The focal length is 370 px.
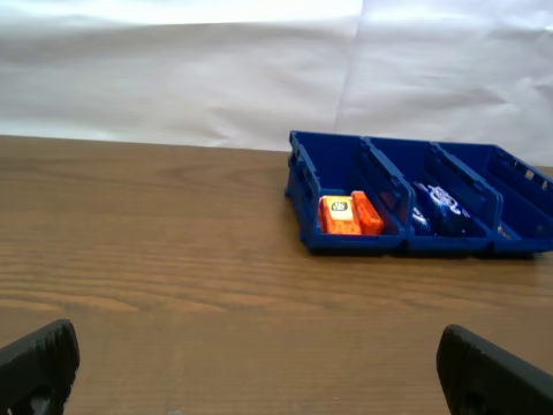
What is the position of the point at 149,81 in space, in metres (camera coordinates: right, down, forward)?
(-0.185, -0.183, 0.529)

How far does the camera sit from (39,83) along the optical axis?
0.508 meters

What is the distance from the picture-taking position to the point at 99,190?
447mm

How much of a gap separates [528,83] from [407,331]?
1.685 feet

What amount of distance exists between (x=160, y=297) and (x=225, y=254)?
0.085 meters

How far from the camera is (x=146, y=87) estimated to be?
1.751 ft

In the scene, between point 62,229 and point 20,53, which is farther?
point 20,53

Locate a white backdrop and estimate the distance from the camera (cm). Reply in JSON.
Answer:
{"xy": [120, 58], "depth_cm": 50.8}

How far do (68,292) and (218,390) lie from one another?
0.513 ft

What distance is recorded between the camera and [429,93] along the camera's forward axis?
60.6 centimetres

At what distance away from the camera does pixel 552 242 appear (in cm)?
42.4

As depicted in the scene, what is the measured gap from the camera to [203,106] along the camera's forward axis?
560 millimetres

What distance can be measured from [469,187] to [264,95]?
12.08 inches

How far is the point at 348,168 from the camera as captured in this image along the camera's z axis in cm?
51.4

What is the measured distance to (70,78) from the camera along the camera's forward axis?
511mm

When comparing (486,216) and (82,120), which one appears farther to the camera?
(82,120)

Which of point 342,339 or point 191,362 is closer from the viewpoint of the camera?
point 191,362

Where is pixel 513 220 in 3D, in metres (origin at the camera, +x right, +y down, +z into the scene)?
(0.300, 0.017, 0.493)
